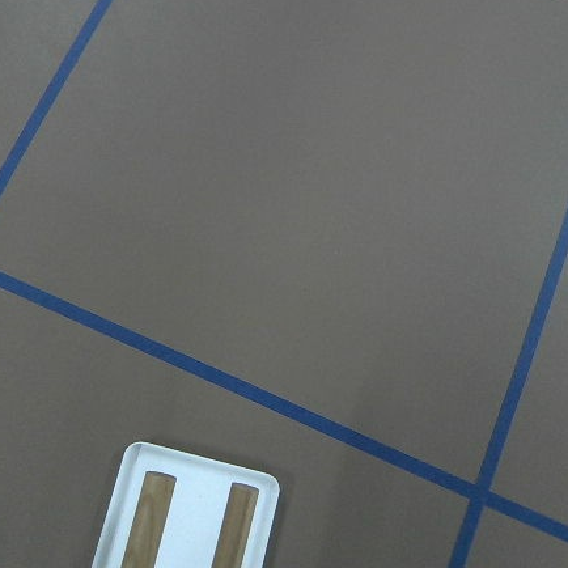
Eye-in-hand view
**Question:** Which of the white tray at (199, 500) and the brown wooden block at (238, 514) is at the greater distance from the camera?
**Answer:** The white tray is farther.

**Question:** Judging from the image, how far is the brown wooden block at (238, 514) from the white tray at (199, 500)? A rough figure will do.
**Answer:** They're about 10 cm apart.

